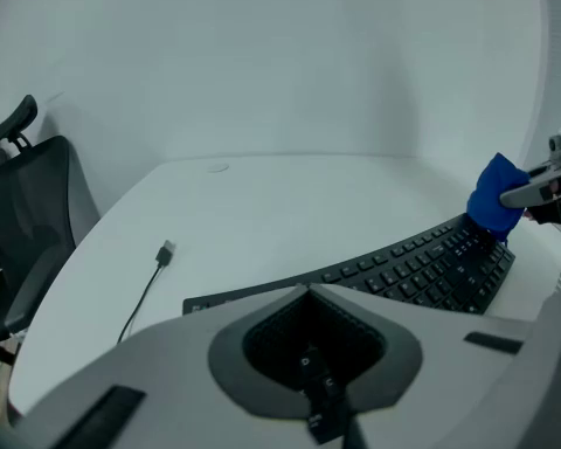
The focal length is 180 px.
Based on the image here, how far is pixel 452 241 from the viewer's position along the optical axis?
7.14 inches

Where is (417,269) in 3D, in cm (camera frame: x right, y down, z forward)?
(14.7, 5.5, 15.9)

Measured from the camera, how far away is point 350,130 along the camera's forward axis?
18.19 inches

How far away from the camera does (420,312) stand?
5.9cm

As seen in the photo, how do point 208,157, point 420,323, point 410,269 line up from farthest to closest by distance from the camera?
point 208,157
point 410,269
point 420,323

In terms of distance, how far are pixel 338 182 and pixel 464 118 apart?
726mm

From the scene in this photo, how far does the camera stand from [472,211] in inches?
6.92

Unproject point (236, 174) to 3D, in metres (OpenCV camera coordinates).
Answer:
(-0.105, -0.115, 0.405)

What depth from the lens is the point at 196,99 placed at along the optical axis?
0.392 metres

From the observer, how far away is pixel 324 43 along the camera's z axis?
31.2cm

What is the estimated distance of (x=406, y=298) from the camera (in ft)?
0.452

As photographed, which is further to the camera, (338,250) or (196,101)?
(196,101)

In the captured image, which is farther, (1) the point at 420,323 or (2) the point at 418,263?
(2) the point at 418,263

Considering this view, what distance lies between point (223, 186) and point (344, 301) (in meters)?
0.337

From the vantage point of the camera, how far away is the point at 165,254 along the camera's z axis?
209mm

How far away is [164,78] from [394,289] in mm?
647

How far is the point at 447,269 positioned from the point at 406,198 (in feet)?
0.665

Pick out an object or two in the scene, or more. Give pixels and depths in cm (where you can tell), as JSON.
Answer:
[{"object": "black keyboard", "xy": [427, 266], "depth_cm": 16.2}, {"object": "loose plug", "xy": [165, 248], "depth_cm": 21.2}, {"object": "black office chair", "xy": [22, 226]}]
